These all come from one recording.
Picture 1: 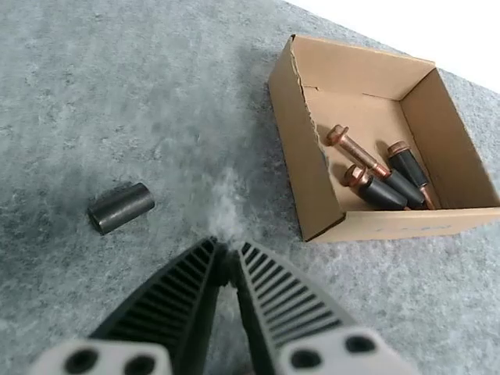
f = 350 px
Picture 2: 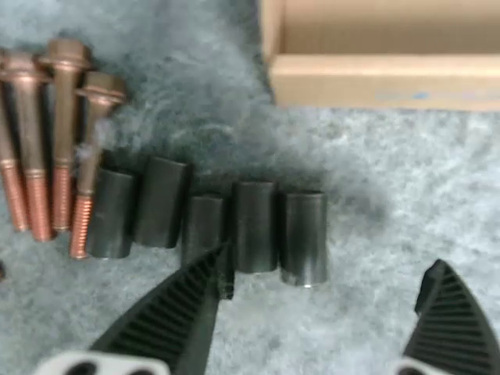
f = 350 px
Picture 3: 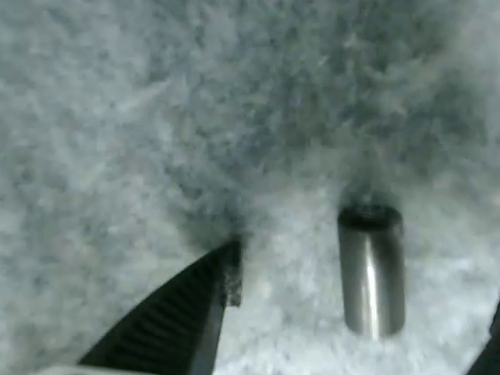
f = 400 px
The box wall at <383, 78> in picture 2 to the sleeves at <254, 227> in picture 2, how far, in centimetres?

6.4 centimetres

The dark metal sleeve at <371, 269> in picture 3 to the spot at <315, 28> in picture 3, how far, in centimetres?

6.7 centimetres

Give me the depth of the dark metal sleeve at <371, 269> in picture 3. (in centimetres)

11.3 centimetres

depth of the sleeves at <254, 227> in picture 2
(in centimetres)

12.5 centimetres

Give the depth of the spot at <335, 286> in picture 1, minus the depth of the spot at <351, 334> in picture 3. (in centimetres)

11.5 centimetres

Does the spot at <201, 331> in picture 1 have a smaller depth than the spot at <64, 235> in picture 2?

Yes

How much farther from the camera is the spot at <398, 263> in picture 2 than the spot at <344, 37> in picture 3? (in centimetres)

3.6 centimetres

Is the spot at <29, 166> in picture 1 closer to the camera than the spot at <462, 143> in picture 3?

No

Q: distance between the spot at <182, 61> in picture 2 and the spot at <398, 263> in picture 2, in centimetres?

11.4 centimetres

